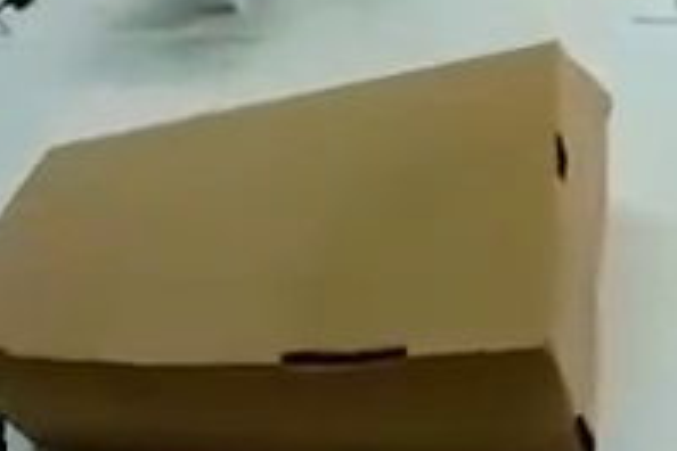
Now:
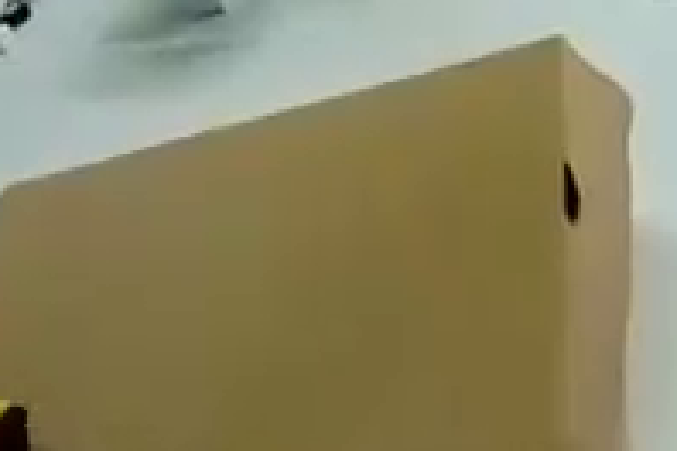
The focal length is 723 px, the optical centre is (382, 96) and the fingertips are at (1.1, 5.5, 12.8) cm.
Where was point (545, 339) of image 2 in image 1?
[542, 262]
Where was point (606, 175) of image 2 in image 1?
[590, 150]
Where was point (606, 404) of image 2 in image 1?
[584, 331]
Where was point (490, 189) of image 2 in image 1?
[499, 155]
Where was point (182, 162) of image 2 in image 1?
[205, 133]
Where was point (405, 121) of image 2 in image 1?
[414, 103]
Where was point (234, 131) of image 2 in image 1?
[254, 108]
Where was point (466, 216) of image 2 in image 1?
[479, 175]
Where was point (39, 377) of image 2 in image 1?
[69, 310]
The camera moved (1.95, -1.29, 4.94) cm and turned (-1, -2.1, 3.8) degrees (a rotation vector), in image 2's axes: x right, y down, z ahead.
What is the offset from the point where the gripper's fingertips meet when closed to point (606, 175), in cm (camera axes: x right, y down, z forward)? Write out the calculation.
In image 1: (590, 150)
Lens distortion: small
Corrected for the turn = (590, 150) rotated by (1, 2.1, -3.8) degrees = (622, 123)
Disparity in y = 123 - 175 = -52 px
Pixels from centre = 123 - 96 = 27 px
Depth = (focal length * move down - pixels from centre * move ahead) / disparity = (723 * (-1.29) - 27 * 4.94) / (-52) = (-932.67 - 133.38) / (-52) = -1066.05 / (-52) = 20.5 cm
Right of the camera: about 6.6 cm
Down from the camera: about 2.4 cm
From the fingertips = (right, down, depth) - fingertips = (6.6, 2.4, 20.5) - (1.1, 5.5, 12.8) = (5.5, -3.1, 7.7) cm
Would the fingertips close on that exact spot? no
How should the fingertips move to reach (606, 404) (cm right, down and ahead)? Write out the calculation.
In image 1: (584, 331)
Lens distortion: too large to triangulate
Estimated depth: about 15.7 cm
Right of the camera: about 5.4 cm
Down from the camera: about 7.4 cm
From the fingertips = (right, down, depth) - fingertips = (5.4, 7.4, 15.7) - (1.1, 5.5, 12.8) = (4.3, 1.9, 2.9) cm
Would the fingertips close on that exact spot? no
